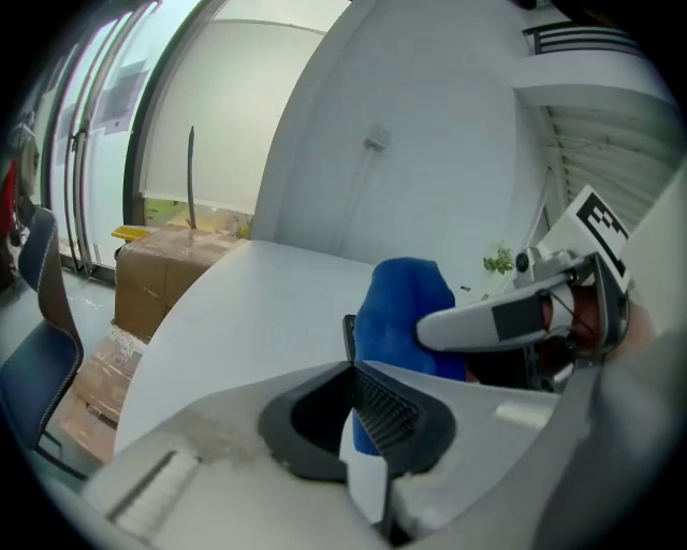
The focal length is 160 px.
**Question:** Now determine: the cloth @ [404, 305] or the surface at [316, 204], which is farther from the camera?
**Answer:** The surface at [316, 204] lies farther out.

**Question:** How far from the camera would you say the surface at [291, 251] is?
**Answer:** I'd say 50.3 cm.

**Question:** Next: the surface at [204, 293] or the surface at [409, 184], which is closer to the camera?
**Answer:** The surface at [204, 293] sits closer.

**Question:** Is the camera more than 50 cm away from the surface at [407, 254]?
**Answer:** yes

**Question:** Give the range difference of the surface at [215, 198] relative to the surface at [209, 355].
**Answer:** Around 58.8 cm deeper.

